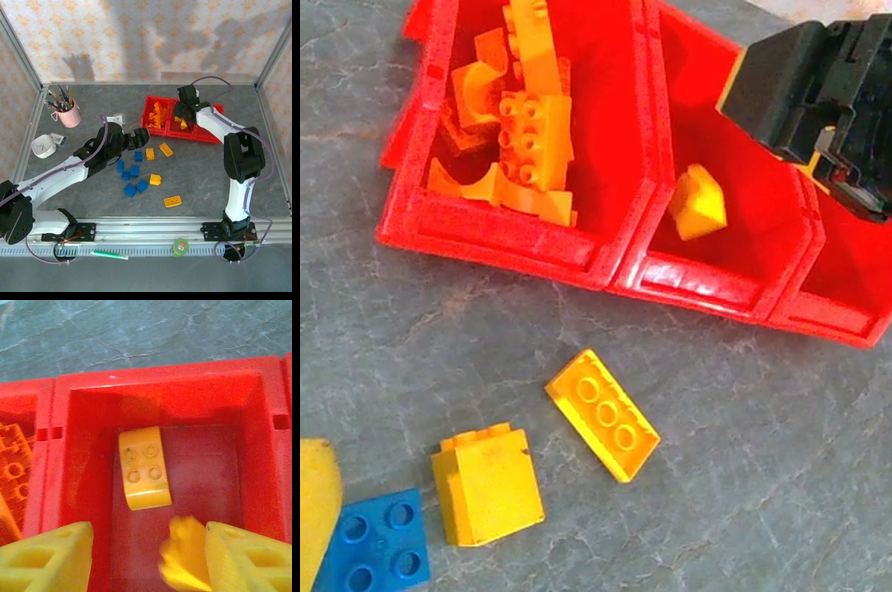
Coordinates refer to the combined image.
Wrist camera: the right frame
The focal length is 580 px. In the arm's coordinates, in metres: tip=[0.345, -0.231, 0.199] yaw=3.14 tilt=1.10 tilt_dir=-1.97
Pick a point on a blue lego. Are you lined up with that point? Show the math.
Blue lego: pixel (375, 563)
Where the gripper would land if lowered straight down: (367, 522)
Offset right in the picture ≈ 0.005 m
Offset up in the picture ≈ -0.013 m
Picture right, in the arm's axes = (cos(yaw), sin(yaw)) = (cos(3.14), sin(3.14)) = (-1.000, 0.002)
Picture up, in the arm's axes = (-sin(yaw), cos(yaw)) = (-0.002, -1.000)
Move = offset right * picture right + offset up * picture up = 0.005 * (-1.000, 0.002) + (-0.013) * (-0.002, -1.000) = (-0.005, 0.013) m
Target = tip + move = (0.345, -0.231) + (-0.005, 0.013) = (0.340, -0.218) m
Distance to move = sqrt((-0.005)^2 + 0.013^2) = 0.014 m
Lined up (within 0.02 m)? 0.014 < 0.02, so yes
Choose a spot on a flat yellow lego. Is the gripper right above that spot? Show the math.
Flat yellow lego: pixel (602, 416)
Where the gripper would land if lowered straight down: (367, 522)
Offset right in the picture ≈ 0.116 m
Offset up in the picture ≈ 0.057 m
Picture right, in the arm's axes = (cos(yaw), sin(yaw)) = (cos(3.14), sin(3.14)) = (-1.000, 0.002)
Picture up, in the arm's axes = (-sin(yaw), cos(yaw)) = (-0.002, -1.000)
Move = offset right * picture right + offset up * picture up = 0.116 * (-1.000, 0.002) + 0.057 * (-0.002, -1.000) = (-0.116, -0.057) m
Target = tip + move = (0.345, -0.231) + (-0.116, -0.057) = (0.229, -0.288) m
Distance to move = sqrt((-0.116)^2 + (-0.057)^2) = 0.129 m
Lined up (within 0.02 m)? 0.129 >= 0.02, so no
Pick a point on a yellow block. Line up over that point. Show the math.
Yellow block: pixel (488, 485)
Where the gripper would land if lowered straight down: (367, 522)
Offset right in the picture ≈ 0.047 m
Offset up in the picture ≈ 0.016 m
Picture right, in the arm's axes = (cos(yaw), sin(yaw)) = (cos(3.14), sin(3.14)) = (-1.000, 0.002)
Picture up, in the arm's axes = (-sin(yaw), cos(yaw)) = (-0.002, -1.000)
Move = offset right * picture right + offset up * picture up = 0.047 * (-1.000, 0.002) + 0.016 * (-0.002, -1.000) = (-0.047, -0.016) m
Target = tip + move = (0.345, -0.231) + (-0.047, -0.016) = (0.298, -0.247) m
Distance to move = sqrt((-0.047)^2 + (-0.016)^2) = 0.050 m
Lined up before moving (within 0.02 m)? 0.050 >= 0.02, so no
